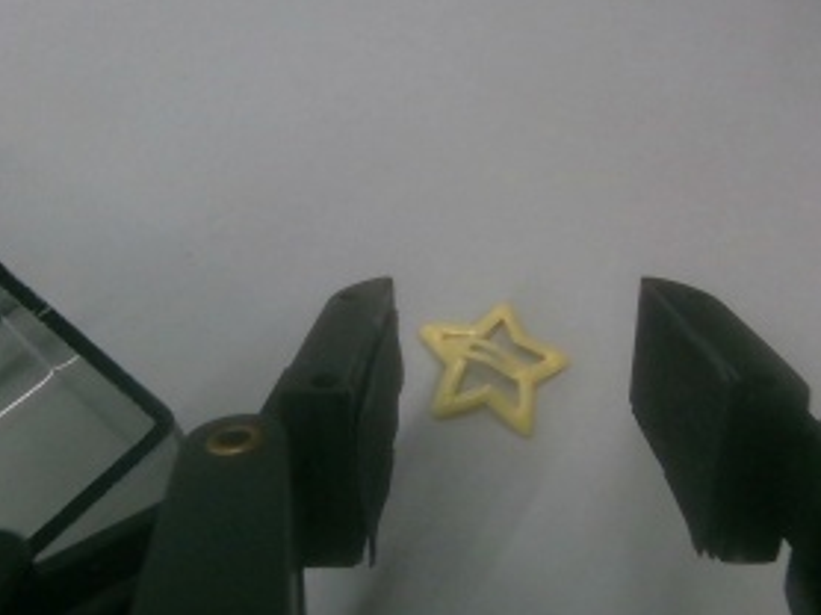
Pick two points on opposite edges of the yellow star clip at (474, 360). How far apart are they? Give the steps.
Actual size ~ 2.6 cm
Opposite edges: (428, 351), (549, 376)
Apparent size = sqrt((549 - 428)**2 + (376 - 351)**2) = 124 px
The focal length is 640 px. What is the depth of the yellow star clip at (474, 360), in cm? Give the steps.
Depth = focal length * actual size / apparent size = 640 * 2.6 / 124 = 13.4 cm
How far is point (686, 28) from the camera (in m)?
0.221
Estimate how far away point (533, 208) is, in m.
0.165
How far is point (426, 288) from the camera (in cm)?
14.7
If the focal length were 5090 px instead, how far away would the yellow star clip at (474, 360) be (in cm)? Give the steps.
Depth = focal length * actual size / apparent size = 5090 * 2.6 / 124 = 106.7 cm
